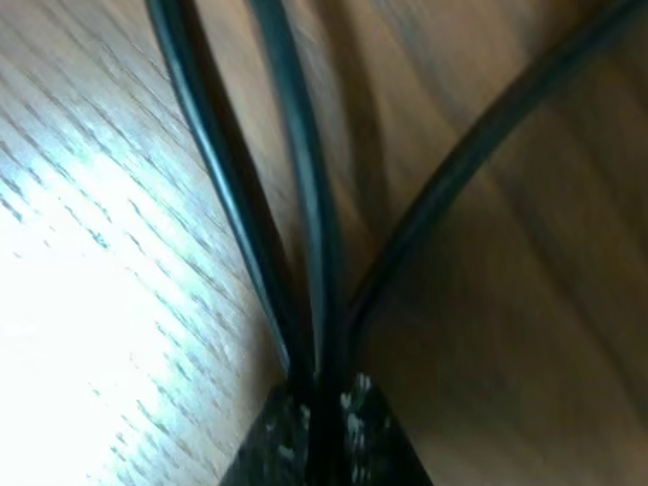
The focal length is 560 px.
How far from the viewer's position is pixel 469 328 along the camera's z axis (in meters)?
0.094

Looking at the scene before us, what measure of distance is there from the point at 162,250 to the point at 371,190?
3.5cm

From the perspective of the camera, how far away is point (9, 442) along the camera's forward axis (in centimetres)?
9.8

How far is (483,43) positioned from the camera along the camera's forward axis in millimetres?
82

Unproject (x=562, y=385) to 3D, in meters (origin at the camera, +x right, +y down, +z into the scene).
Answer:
(0.041, 0.025, 0.097)

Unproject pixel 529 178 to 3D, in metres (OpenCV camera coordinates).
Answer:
(0.032, -0.010, 0.087)

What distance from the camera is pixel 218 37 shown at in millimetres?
81

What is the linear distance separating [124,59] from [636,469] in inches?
4.42

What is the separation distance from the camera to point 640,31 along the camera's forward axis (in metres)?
0.081

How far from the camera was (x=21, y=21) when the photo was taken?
0.079m

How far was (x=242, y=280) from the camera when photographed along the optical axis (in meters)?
0.091

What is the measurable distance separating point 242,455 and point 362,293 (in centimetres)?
3.1

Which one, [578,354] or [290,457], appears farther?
[578,354]

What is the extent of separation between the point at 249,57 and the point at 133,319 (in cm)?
4.6

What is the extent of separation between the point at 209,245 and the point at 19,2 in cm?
4.4

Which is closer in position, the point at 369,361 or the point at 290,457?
the point at 290,457

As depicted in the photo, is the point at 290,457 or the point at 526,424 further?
the point at 526,424

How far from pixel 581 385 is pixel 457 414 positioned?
2.2 cm

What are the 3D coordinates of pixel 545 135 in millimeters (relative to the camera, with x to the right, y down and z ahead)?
(34, -16, 85)

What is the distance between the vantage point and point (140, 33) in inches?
3.16

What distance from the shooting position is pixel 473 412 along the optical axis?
0.098m
